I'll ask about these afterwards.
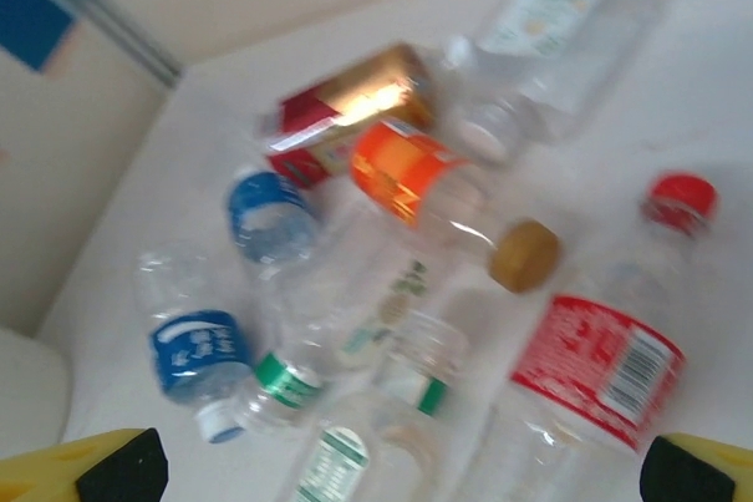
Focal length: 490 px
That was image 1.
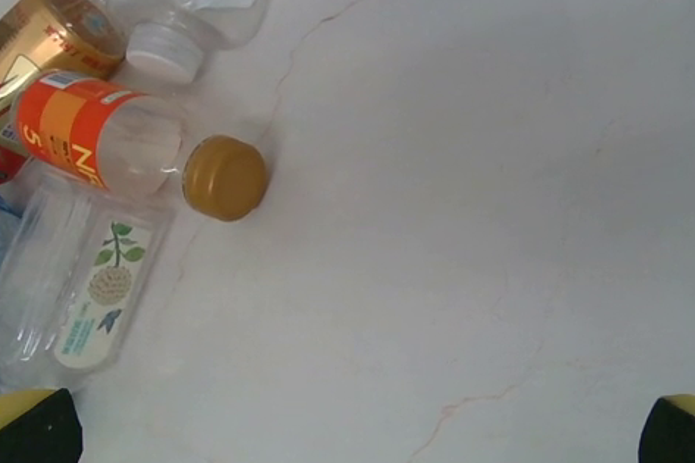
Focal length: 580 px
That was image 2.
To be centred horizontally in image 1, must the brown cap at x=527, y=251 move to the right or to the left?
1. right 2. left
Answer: 2
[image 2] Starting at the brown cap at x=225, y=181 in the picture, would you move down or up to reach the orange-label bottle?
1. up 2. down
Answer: 1
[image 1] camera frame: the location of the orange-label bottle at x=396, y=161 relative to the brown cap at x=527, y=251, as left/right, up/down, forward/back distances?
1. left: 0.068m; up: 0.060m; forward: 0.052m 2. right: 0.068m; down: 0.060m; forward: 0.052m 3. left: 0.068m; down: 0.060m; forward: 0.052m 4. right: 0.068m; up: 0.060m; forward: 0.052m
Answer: 1
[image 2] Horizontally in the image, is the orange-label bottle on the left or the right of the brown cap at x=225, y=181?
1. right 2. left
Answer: 2
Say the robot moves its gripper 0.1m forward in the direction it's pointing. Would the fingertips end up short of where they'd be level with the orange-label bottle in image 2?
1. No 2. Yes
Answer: 2
